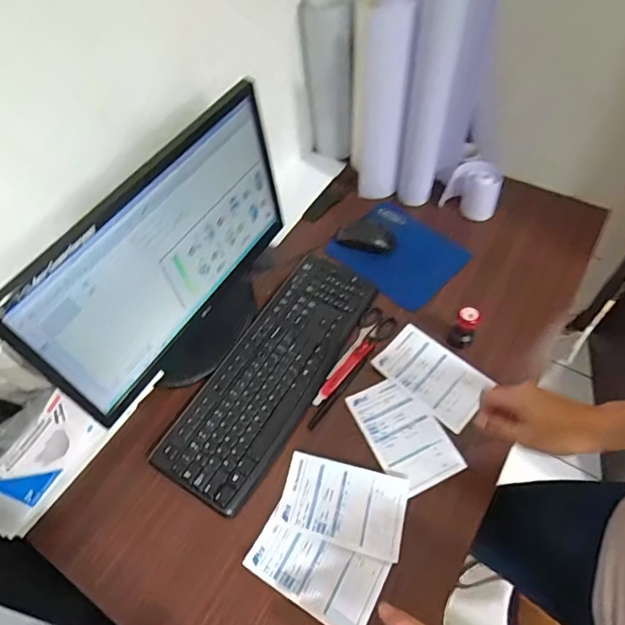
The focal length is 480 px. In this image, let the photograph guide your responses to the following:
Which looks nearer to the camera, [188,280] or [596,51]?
[188,280]

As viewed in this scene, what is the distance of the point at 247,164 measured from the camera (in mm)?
691

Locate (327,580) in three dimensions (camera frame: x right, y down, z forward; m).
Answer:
(0.018, 0.336, 0.614)

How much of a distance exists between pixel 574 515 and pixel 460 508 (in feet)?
0.516

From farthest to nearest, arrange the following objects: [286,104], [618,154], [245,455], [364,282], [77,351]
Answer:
[618,154], [286,104], [364,282], [245,455], [77,351]

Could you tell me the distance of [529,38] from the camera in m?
0.910

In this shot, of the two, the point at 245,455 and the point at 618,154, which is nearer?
the point at 245,455

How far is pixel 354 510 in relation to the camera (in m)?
0.656

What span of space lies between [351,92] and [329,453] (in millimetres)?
645

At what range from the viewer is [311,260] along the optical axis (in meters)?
0.877

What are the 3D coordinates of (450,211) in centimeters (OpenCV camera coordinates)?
(26.8, -19.6, 94.5)

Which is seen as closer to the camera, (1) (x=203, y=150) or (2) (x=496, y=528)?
(1) (x=203, y=150)

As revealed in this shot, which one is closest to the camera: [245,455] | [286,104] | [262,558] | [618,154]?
[262,558]

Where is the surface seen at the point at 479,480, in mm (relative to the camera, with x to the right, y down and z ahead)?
(262, 263, 771)

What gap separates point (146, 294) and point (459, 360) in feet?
1.578

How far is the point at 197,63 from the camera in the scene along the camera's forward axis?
878 millimetres

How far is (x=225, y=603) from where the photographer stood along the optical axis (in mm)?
599

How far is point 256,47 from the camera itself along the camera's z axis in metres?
0.865

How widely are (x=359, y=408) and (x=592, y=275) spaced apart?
1.122 metres

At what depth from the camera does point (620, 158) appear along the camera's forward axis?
4.009 ft

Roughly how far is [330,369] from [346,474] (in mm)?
166

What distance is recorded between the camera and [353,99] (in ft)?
2.984

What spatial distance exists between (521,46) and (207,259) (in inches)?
29.38
